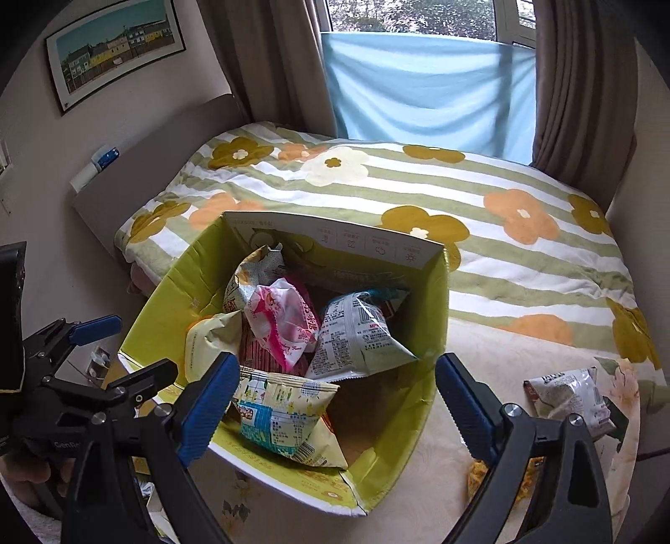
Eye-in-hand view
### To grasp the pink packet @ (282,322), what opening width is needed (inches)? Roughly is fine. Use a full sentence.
The breadth of the pink packet @ (282,322) is about 2 in.

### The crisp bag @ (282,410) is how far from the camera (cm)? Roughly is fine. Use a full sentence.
Measured from the camera, the crisp bag @ (282,410) is 17 cm away.

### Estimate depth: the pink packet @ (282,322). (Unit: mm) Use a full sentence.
The range from the camera to the pink packet @ (282,322) is 221 mm.

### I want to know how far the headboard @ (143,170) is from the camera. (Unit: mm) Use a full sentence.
The depth of the headboard @ (143,170) is 768 mm.

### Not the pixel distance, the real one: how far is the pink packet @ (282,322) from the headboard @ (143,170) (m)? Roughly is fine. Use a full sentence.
The vector from the pink packet @ (282,322) to the headboard @ (143,170) has a length of 1.06 m.

